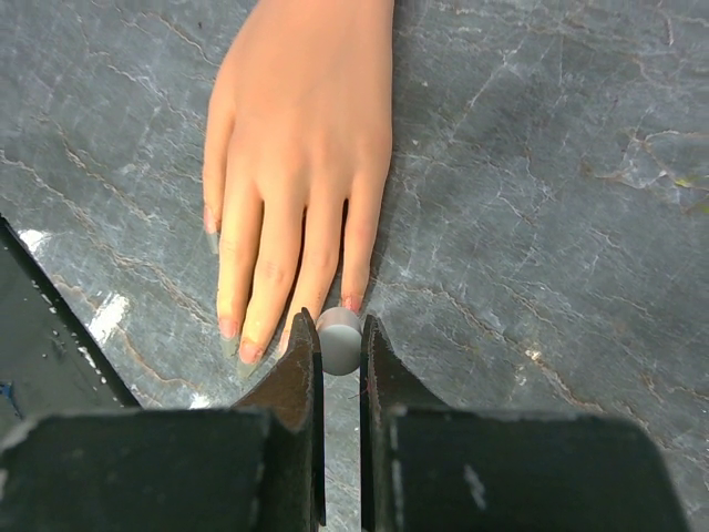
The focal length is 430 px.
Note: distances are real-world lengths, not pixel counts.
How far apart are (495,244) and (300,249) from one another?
0.270 feet

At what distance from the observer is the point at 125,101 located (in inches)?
9.43

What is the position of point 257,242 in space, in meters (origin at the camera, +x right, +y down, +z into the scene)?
(-0.042, -0.011, 0.193)

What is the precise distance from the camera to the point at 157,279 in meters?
0.231

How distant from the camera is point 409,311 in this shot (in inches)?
7.45

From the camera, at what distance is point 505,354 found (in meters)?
0.177

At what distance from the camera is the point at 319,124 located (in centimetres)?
16.8

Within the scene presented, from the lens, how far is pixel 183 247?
8.90 inches

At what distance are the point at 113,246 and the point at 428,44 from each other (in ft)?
0.639

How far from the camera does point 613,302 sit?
0.165 m

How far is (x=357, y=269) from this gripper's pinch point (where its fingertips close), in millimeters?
41

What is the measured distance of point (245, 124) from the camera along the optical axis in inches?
6.96

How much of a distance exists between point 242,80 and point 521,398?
17.3 centimetres

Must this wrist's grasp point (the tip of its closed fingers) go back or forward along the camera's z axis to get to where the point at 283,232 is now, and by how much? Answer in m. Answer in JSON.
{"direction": "forward", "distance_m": 0.033}

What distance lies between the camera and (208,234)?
0.220 metres

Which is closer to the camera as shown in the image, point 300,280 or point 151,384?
point 300,280

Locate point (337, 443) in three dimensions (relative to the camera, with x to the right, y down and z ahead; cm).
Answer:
(-0.7, 8.1, 19.8)

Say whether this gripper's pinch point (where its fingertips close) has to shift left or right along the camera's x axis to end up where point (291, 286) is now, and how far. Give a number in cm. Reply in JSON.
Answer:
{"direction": "left", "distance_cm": 2.5}

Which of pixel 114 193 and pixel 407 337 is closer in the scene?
pixel 407 337

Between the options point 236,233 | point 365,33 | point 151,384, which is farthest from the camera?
point 151,384

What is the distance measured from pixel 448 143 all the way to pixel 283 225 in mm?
79

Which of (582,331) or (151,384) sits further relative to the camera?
(151,384)

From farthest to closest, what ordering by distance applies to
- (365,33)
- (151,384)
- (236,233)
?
(151,384)
(236,233)
(365,33)

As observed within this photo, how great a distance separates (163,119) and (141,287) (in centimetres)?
9.2

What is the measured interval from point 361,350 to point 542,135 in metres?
0.121

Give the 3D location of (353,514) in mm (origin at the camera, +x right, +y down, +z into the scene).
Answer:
(1, 113, 196)

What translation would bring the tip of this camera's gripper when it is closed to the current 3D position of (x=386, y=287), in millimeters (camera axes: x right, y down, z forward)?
(17, -12, 44)
